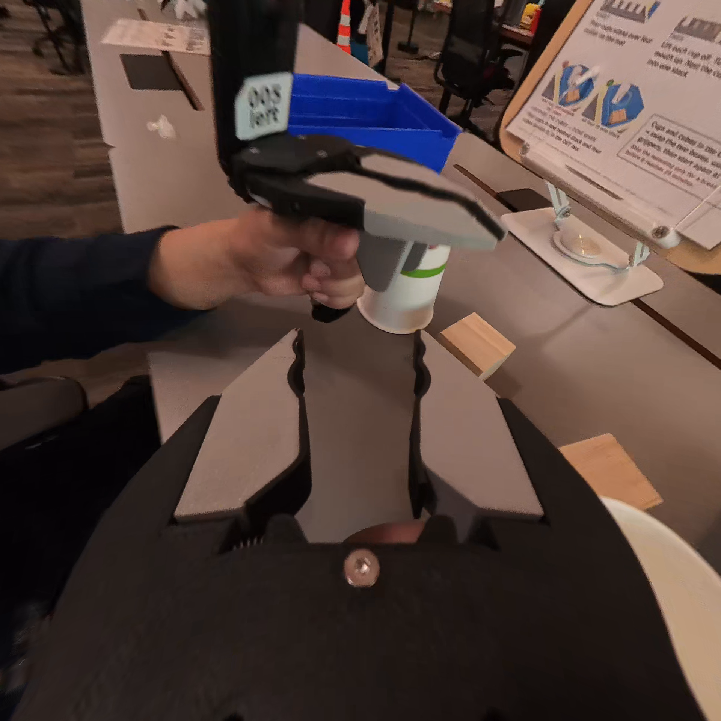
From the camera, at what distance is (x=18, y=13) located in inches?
123.66

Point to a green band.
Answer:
[427,273]

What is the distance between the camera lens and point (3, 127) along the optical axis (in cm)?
190.6

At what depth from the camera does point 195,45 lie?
86.1cm

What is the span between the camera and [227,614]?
44 millimetres

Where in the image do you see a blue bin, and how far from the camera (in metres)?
(370, 117), 0.560 metres

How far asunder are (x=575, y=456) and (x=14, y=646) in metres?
0.409

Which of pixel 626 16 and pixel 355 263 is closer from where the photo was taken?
pixel 355 263

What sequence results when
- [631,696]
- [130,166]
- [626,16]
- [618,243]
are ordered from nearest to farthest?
[631,696]
[626,16]
[130,166]
[618,243]

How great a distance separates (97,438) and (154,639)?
44.4 centimetres

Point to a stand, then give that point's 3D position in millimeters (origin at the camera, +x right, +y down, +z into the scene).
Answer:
(601, 274), at (356, -127, 447)

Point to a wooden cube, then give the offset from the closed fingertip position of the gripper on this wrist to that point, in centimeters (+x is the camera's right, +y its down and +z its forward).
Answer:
(478, 345), offset (10.4, 0.1, 11.3)

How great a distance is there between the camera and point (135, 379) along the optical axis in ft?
1.518

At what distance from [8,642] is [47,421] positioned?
0.817 ft

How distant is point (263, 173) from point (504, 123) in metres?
0.425

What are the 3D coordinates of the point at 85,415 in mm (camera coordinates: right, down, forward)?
(-362, 72, 399)

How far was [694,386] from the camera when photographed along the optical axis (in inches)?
13.52

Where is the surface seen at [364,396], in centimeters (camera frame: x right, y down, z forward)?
(0.3, 3.3, 27.7)

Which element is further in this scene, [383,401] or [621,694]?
[383,401]

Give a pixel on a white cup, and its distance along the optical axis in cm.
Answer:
(663,585), 12.6 cm

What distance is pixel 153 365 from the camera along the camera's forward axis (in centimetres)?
26.6

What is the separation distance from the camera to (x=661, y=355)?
0.366 meters
